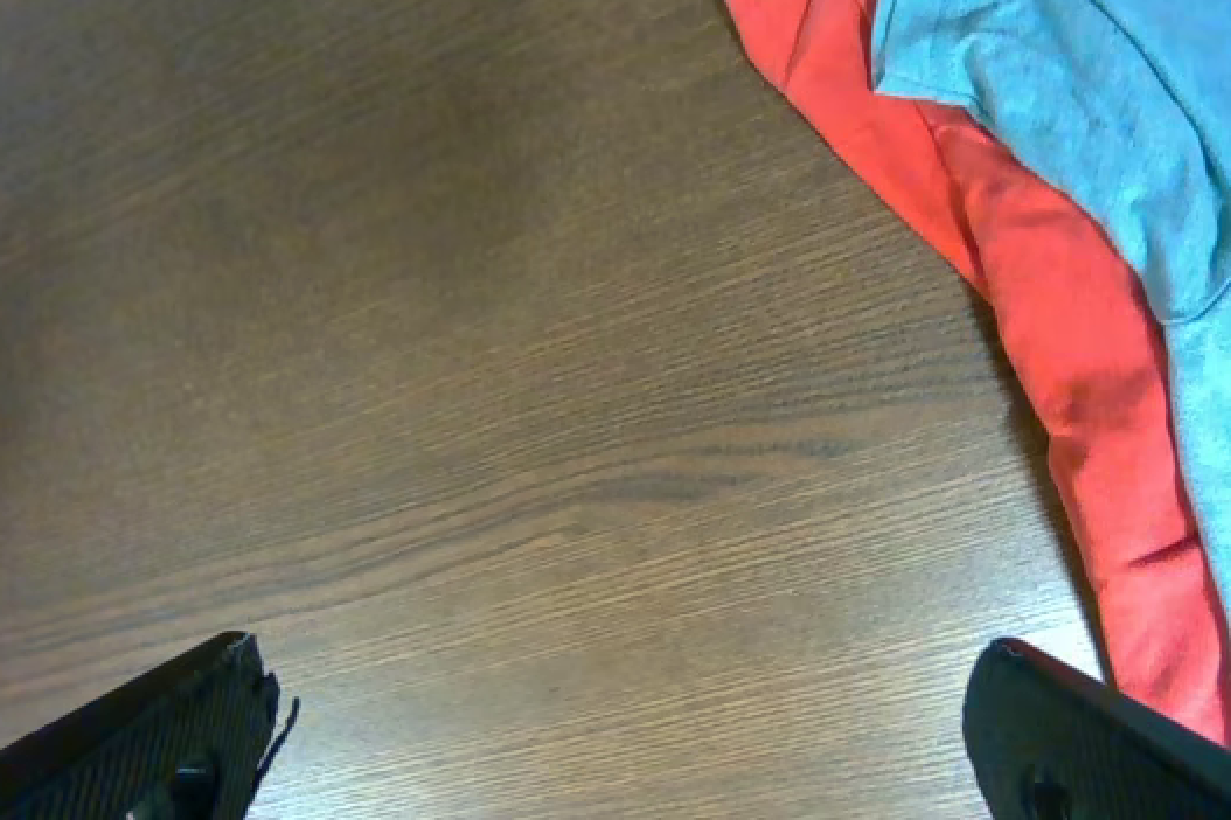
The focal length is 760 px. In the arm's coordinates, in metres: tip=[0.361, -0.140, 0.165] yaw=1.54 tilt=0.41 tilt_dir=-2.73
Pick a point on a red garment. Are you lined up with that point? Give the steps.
Red garment: at (1010, 232)
Where the gripper would land: (709, 468)
Offset right in the picture ≈ 0.091 m
Offset up in the picture ≈ 0.077 m
Picture right, in the arm's axes = (cos(yaw), sin(yaw)) = (cos(1.54), sin(1.54)) = (0.031, 1.000)
Picture up, in the arm's axes = (-sin(yaw), cos(yaw)) = (-1.000, 0.031)
Move = offset right · picture right + offset up · picture up = 0.091 · (0.031, 1.000) + 0.077 · (-1.000, 0.031) = (-0.074, 0.093) m
Target = tip + move = (0.361, -0.140) + (-0.074, 0.093) = (0.287, -0.047) m
Distance to move = √((-0.074)² + 0.093²) = 0.119 m
Lined up (within 0.02 m)? 0.119 ≥ 0.02, so no
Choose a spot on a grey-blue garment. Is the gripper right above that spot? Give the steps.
Grey-blue garment: at (1171, 92)
Where the gripper would land: (709, 468)
Offset right in the picture ≈ 0.128 m
Offset up in the picture ≈ 0.113 m
Picture right, in the arm's axes = (cos(yaw), sin(yaw)) = (cos(1.54), sin(1.54)) = (0.031, 1.000)
Picture up, in the arm's axes = (-sin(yaw), cos(yaw)) = (-1.000, 0.031)
Move = offset right · picture right + offset up · picture up = 0.128 · (0.031, 1.000) + 0.113 · (-1.000, 0.031) = (-0.109, 0.132) m
Target = tip + move = (0.361, -0.140) + (-0.109, 0.132) = (0.252, -0.008) m
Distance to move = √((-0.109)² + 0.132²) = 0.171 m
Lined up (within 0.02 m)? 0.171 ≥ 0.02, so no
